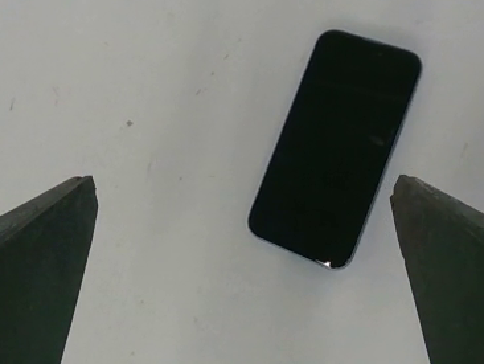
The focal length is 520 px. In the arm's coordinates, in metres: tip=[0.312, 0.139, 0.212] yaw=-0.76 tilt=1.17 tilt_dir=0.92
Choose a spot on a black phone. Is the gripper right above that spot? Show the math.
Black phone: pixel (336, 150)
Going straight down, the gripper lands at: (320, 234)
Offset right in the picture ≈ 0.013 m
Offset up in the picture ≈ 0.052 m
Picture right, in the arm's axes = (cos(yaw), sin(yaw)) = (cos(-0.76), sin(-0.76)) = (0.725, -0.689)
Picture up, in the arm's axes = (-sin(yaw), cos(yaw)) = (0.689, 0.725)
Move = offset right · picture right + offset up · picture up = 0.013 · (0.725, -0.689) + 0.052 · (0.689, 0.725) = (0.045, 0.029) m
Goal = tip + move = (0.312, 0.139) + (0.045, 0.029) = (0.357, 0.168) m
Length of the move = √(0.045² + 0.029²) = 0.054 m
Lined up (within 0.02 m)? 0.054 ≥ 0.02, so no
